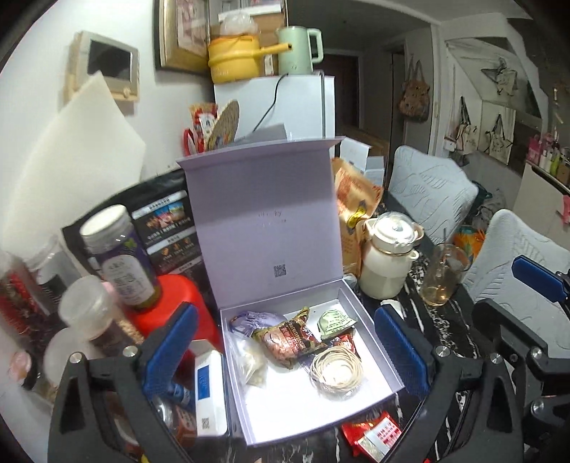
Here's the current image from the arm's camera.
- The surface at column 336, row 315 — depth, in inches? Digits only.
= 13.5
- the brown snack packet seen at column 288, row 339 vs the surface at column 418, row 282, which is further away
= surface at column 418, row 282
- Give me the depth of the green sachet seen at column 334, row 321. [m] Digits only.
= 0.331
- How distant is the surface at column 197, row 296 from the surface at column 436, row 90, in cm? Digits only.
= 207.8
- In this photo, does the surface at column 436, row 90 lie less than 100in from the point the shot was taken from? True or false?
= true
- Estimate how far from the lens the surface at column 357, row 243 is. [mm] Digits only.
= 364
